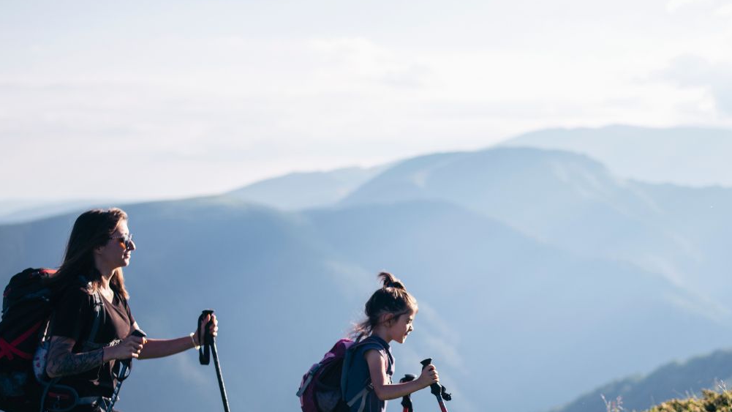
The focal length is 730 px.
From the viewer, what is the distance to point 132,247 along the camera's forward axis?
19.7ft

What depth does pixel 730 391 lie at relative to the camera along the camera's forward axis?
765 cm

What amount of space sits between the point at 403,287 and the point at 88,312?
7.21ft

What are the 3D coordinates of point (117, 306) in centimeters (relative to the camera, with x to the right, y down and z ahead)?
(-183, 78, 600)

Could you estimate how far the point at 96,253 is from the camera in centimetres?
575

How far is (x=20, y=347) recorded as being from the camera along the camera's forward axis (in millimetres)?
5499

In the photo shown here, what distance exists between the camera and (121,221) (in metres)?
6.05

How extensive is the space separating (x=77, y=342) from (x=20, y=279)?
2.13 feet

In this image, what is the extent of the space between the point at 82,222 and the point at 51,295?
1.96 feet

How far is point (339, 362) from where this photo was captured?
18.0 ft

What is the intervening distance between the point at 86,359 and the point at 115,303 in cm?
68

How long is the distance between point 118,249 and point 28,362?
964mm

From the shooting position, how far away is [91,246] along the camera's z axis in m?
5.72

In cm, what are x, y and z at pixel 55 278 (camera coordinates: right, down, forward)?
(-215, 53, 570)

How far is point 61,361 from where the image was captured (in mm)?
5350

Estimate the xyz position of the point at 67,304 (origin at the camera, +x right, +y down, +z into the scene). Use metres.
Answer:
(-1.99, 0.69, 5.48)

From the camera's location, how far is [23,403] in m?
5.48

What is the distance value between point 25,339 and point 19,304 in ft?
0.82
